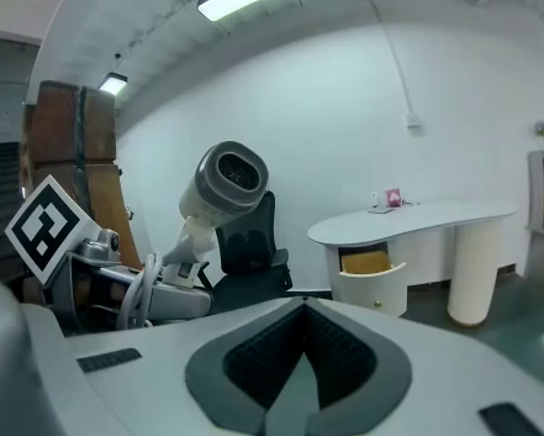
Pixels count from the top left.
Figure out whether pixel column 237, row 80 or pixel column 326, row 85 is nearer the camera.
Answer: pixel column 326, row 85
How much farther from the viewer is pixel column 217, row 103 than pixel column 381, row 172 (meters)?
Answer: 0.410
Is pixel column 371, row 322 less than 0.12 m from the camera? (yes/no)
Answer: Yes
